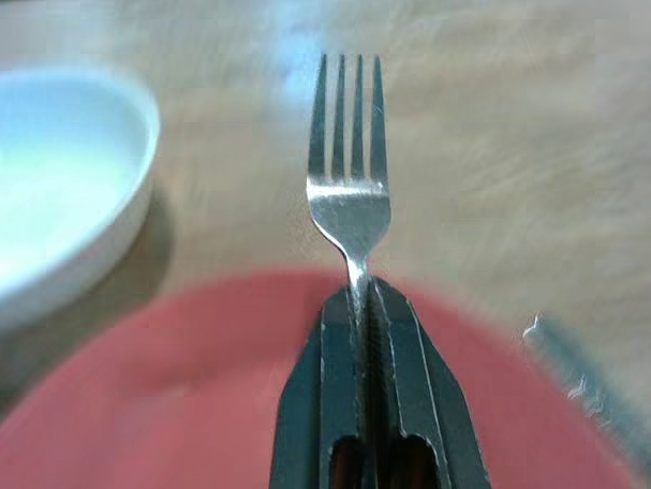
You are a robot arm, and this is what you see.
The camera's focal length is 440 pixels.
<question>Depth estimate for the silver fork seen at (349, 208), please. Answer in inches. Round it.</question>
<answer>5 in</answer>
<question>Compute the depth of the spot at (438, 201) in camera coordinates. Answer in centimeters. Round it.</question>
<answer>22 cm</answer>
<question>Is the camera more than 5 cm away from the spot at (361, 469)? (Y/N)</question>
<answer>Y</answer>
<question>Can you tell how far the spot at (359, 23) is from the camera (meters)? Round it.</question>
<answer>0.35 m</answer>
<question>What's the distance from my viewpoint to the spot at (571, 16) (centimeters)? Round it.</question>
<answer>34 cm</answer>
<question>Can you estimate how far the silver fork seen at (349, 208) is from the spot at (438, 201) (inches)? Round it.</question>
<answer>5 in</answer>
